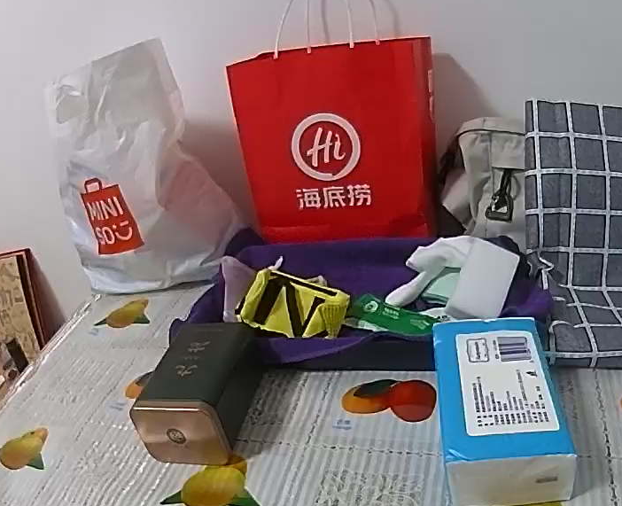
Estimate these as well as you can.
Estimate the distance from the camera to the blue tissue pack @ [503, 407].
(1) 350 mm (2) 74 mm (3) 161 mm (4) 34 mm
(1)
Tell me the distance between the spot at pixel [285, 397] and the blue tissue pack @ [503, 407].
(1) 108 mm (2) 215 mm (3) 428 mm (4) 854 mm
(2)
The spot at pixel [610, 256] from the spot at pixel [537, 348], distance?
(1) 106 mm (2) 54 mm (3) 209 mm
(3)
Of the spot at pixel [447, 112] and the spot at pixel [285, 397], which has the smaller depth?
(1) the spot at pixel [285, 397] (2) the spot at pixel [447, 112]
(1)
